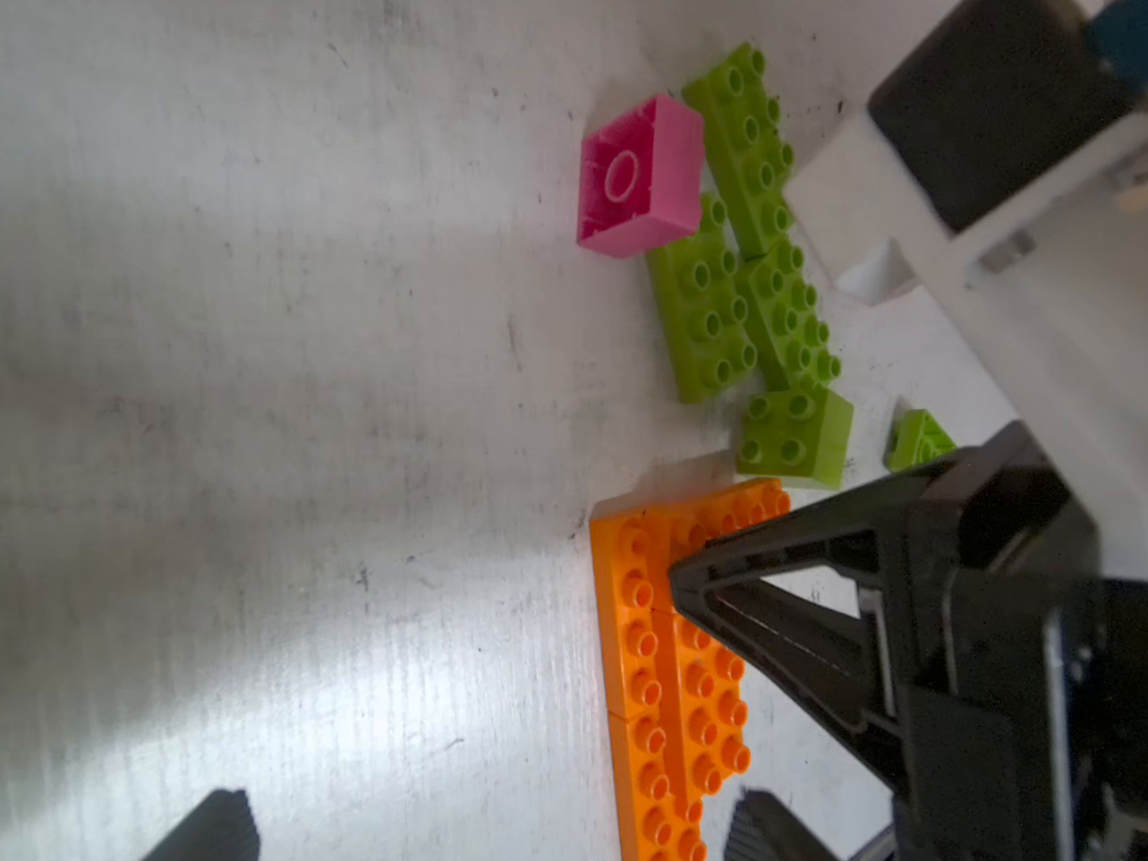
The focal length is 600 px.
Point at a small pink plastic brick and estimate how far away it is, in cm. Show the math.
Location: (642, 157)
Edge pixels: (581, 172), (700, 179)
Span in pixels = √((700 − 581)² + (179 − 172)²) = 119 px
True span ≈ 3.6 cm
Depth = focal length × true span ÷ span in pixels = 600 × 3.6 ÷ 119 = 18.2 cm
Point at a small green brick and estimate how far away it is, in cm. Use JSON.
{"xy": [701, 307], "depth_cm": 20.8}
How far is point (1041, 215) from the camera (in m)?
0.099
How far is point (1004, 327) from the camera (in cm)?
10.7
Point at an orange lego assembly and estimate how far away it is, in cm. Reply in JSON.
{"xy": [671, 676], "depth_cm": 19.9}
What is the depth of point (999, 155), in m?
0.101
